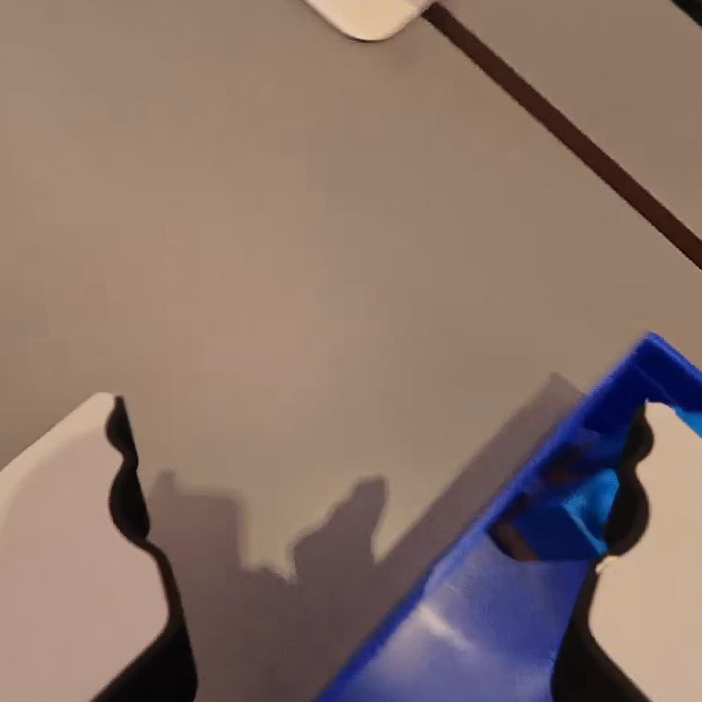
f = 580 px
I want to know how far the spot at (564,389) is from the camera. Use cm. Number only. 39.6
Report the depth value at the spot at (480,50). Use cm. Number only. 48.6
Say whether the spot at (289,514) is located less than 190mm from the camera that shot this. No
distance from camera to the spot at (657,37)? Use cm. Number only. 50.6
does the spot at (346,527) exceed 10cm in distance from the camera Yes
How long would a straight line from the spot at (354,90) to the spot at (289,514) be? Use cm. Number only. 31.4
